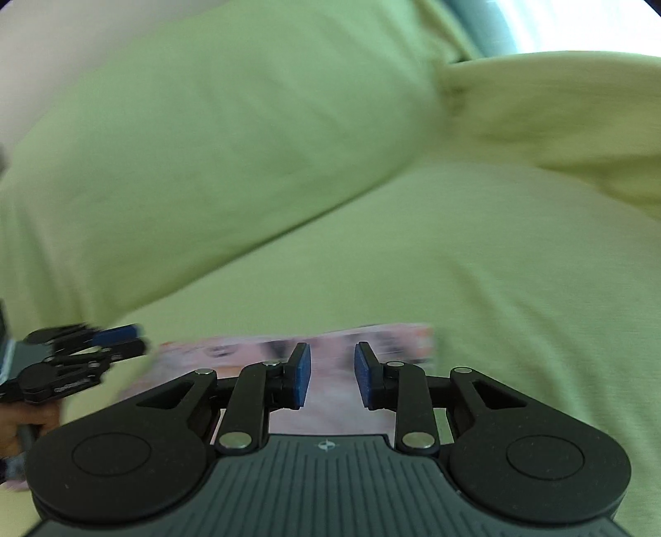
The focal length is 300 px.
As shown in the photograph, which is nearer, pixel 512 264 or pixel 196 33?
pixel 512 264

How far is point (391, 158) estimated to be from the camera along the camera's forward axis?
477 millimetres

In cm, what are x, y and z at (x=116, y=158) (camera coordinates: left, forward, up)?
(32.5, 37.8, 18.5)

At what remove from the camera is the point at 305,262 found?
1.178 feet

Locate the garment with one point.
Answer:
(331, 351)

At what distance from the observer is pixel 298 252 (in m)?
0.384

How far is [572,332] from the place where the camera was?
0.478ft

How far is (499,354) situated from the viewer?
0.164m

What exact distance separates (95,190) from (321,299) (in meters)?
0.417

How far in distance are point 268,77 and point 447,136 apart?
0.321 m

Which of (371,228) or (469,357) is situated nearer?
(469,357)

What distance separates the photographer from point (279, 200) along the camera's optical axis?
45.6cm

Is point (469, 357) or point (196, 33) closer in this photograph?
point (469, 357)

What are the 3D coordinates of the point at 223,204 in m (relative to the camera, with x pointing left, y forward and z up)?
(0.152, 0.440, 0.109)

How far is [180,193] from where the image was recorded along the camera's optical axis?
421mm

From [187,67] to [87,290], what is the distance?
0.428 m

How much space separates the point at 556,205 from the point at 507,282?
0.441ft

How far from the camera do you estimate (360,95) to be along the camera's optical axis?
0.430m

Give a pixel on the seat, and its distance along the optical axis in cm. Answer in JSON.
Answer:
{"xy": [496, 269], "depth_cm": 22.1}
